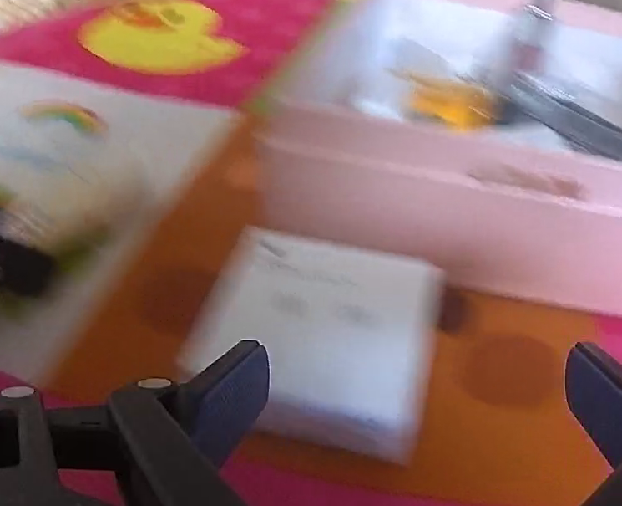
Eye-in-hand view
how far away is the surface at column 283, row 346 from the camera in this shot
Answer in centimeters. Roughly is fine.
The range from the camera to the surface at column 283, row 346 is 19 cm.

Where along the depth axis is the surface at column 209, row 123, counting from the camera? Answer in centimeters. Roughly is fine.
The surface at column 209, row 123 sits 34 cm from the camera.

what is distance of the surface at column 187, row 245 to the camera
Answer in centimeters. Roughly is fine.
In this image, the depth of the surface at column 187, row 245 is roughly 26 cm.

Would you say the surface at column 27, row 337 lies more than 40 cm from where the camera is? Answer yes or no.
no

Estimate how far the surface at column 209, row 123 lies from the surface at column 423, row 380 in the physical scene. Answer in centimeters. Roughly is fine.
The estimated distance from the surface at column 209, row 123 to the surface at column 423, row 380 is 20 cm.

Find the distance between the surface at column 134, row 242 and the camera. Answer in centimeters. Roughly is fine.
Measured from the camera, the surface at column 134, row 242 is 27 cm away.

